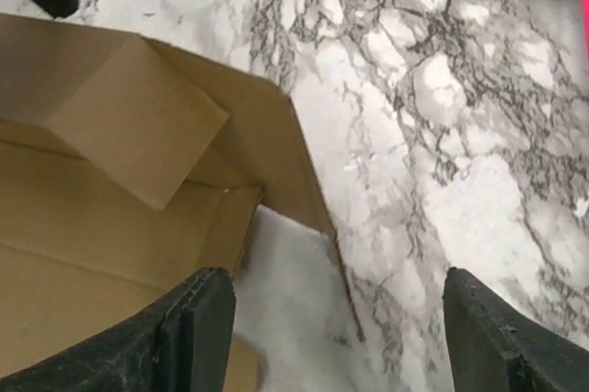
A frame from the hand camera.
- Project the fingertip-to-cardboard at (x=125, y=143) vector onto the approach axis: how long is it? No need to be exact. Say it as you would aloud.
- forty-four millimetres
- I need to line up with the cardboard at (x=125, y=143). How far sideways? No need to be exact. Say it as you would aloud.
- left by sixty-two millimetres
